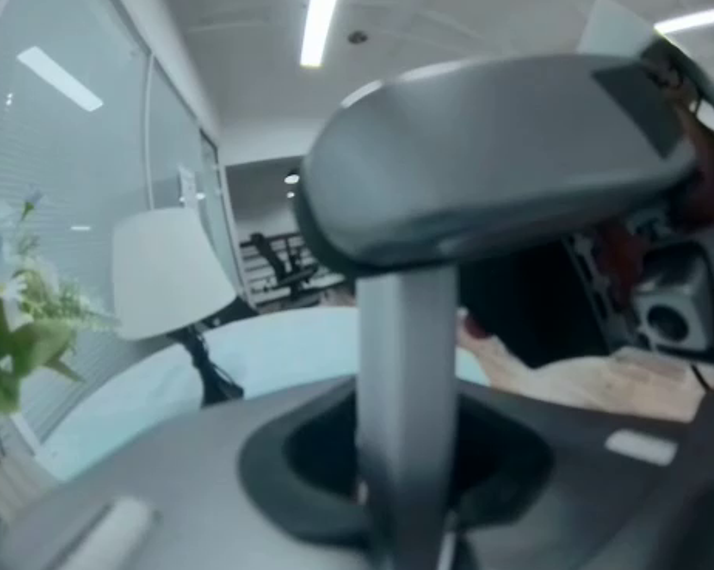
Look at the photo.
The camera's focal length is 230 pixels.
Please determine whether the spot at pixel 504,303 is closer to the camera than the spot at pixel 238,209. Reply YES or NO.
YES
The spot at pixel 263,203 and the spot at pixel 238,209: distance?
45 cm
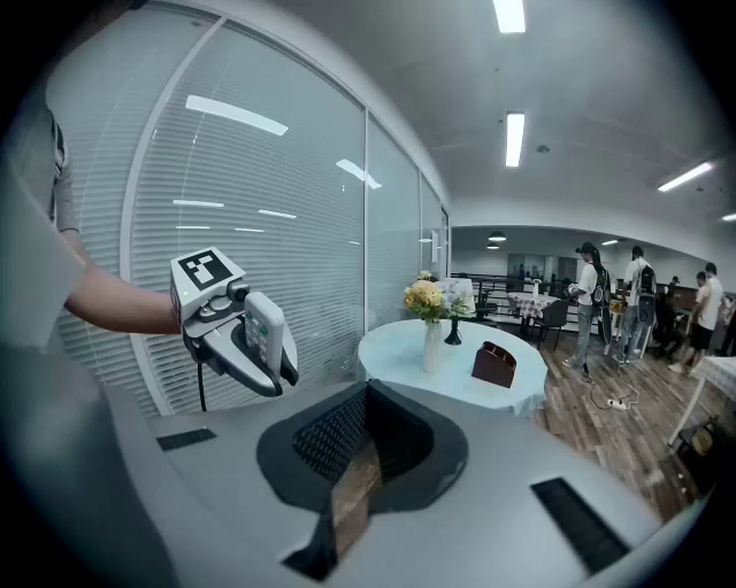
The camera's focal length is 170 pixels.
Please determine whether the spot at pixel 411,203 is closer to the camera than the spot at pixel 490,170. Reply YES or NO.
YES
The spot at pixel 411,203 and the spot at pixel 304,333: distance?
164 cm
